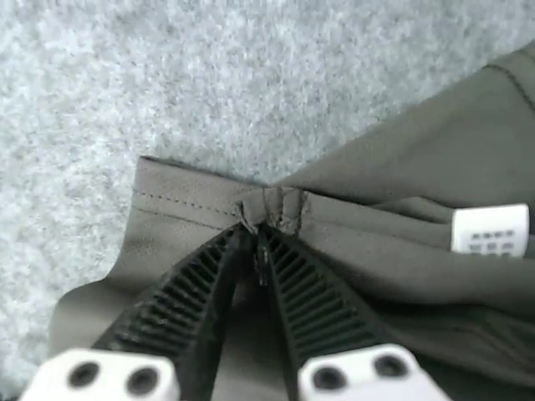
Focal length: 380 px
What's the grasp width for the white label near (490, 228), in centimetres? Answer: Approximately 1.5 cm
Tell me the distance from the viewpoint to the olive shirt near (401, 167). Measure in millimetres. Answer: Approximately 118 mm
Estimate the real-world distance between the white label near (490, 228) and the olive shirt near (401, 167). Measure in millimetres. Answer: Approximately 32 mm
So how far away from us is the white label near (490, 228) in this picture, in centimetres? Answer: Approximately 11.5 cm
